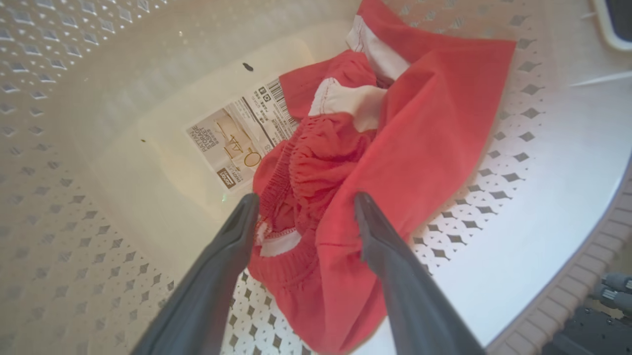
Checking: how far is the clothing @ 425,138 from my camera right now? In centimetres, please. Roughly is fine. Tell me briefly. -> Relative to the camera, the clothing @ 425,138 sits at a depth of 13 cm.
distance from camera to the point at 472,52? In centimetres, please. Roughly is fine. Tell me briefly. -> In camera coordinates, the point at 472,52 has a depth of 13 cm.
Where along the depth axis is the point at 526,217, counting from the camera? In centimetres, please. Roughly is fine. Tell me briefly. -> The estimated depth of the point at 526,217 from the camera is 12 cm.
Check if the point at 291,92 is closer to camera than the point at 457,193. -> No.
